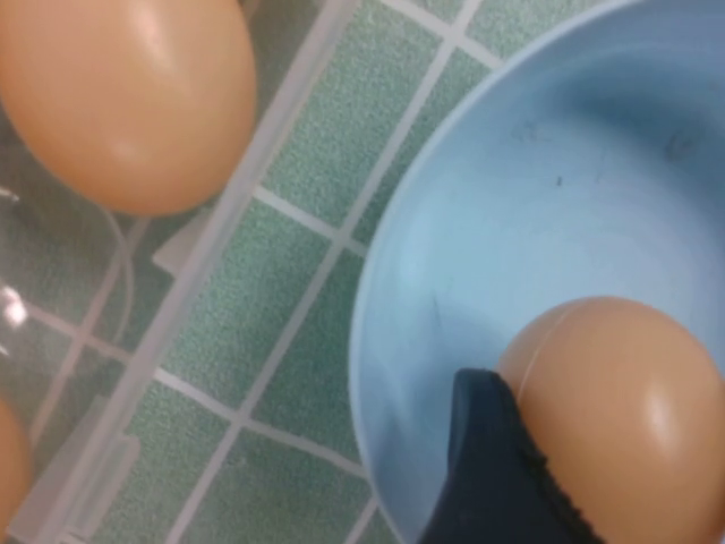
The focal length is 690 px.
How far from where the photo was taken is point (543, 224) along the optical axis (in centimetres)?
14.8

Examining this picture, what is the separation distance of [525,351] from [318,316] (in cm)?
5.1

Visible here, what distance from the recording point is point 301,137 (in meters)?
0.14

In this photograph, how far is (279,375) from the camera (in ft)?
0.51

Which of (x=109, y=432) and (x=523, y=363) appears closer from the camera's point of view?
(x=523, y=363)

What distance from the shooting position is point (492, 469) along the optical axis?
0.08m

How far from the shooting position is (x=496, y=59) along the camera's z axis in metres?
0.14

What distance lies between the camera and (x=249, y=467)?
158mm

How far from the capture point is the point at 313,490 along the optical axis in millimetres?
161

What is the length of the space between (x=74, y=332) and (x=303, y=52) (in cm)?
7.8

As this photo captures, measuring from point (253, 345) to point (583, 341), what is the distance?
0.238ft

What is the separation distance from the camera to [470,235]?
14.8 cm

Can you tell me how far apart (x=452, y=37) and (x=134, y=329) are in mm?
92

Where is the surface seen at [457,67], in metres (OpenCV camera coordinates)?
(0.019, -0.043, 0.142)

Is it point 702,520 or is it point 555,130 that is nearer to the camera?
point 702,520

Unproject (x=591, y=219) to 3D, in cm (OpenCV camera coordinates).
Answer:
(4.9, -1.3, 14.8)

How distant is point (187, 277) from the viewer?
0.15 meters

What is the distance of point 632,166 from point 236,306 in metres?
0.09

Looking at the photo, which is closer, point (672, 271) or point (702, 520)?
point (702, 520)

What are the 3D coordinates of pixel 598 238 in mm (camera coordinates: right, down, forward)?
(50, -9, 149)

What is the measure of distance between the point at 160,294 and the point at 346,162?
0.05m
